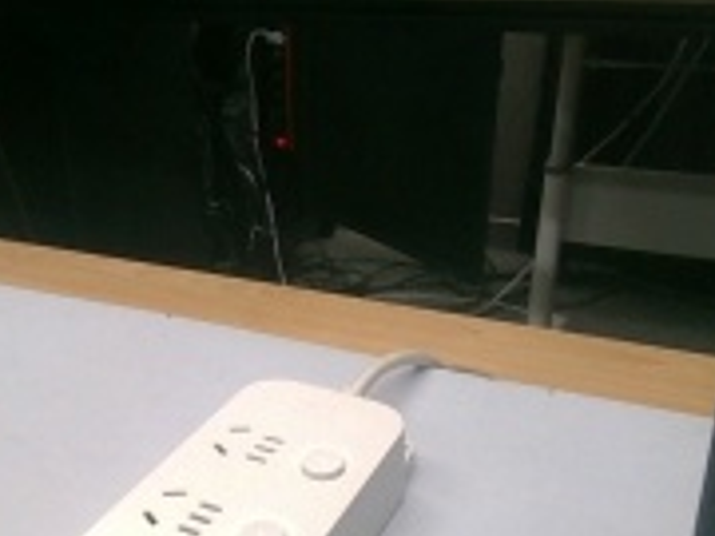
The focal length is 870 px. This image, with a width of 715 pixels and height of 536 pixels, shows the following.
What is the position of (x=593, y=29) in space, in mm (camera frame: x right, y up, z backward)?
(256, 262, -1041)

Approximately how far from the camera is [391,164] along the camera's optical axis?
6.877 ft

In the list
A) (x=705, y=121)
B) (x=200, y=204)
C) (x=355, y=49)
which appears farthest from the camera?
(x=355, y=49)

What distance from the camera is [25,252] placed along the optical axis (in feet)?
1.92

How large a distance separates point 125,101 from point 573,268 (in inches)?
44.03

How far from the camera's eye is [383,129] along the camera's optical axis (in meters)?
2.09

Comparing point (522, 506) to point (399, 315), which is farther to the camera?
point (399, 315)

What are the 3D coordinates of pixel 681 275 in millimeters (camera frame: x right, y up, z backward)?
(726, -25, -2118)

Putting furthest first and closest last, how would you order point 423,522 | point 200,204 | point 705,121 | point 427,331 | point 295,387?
point 705,121
point 200,204
point 427,331
point 295,387
point 423,522

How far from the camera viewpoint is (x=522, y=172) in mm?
2115

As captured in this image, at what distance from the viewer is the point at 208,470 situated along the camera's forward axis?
0.933 feet

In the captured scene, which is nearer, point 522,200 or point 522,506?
point 522,506

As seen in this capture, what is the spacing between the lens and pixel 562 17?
104.8cm

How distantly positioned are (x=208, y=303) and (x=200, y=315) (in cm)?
1.9

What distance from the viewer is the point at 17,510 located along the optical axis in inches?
12.07

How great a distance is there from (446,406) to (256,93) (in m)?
1.80

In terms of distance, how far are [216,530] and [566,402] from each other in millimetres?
192

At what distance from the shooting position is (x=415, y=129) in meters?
2.02

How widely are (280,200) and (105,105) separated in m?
0.70

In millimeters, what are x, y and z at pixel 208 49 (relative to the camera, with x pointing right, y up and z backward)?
(-313, 451, -1809)

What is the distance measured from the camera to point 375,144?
2.11m

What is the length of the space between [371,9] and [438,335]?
702 millimetres

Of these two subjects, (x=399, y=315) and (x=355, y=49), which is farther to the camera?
(x=355, y=49)
